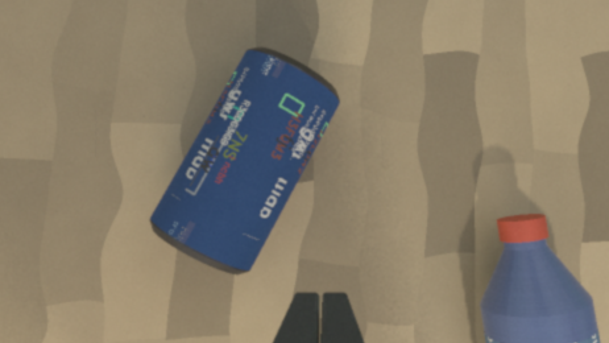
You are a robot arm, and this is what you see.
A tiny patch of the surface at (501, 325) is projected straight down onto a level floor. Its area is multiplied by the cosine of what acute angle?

approximately 66°

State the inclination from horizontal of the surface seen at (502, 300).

approximately 70°

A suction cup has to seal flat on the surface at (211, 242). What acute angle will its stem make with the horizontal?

approximately 81°

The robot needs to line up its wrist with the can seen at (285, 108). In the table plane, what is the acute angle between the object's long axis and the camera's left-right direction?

approximately 62°

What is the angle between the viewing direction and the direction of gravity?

approximately 6°

